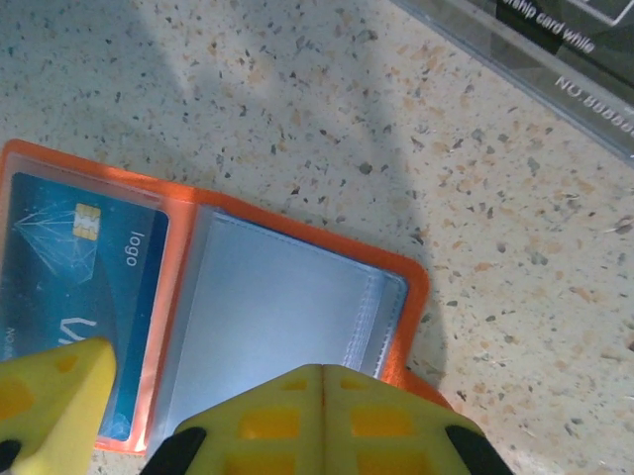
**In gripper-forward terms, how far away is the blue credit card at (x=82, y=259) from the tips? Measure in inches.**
1.7 inches

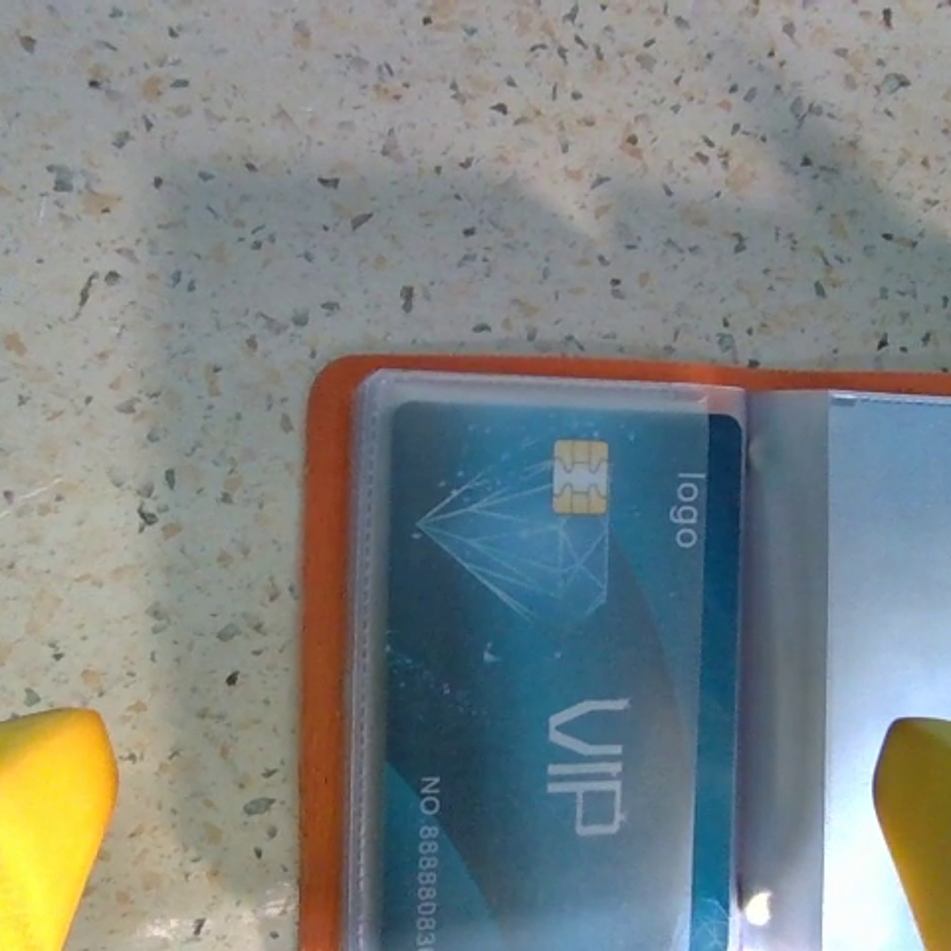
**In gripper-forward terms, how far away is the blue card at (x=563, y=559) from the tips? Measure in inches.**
1.2 inches

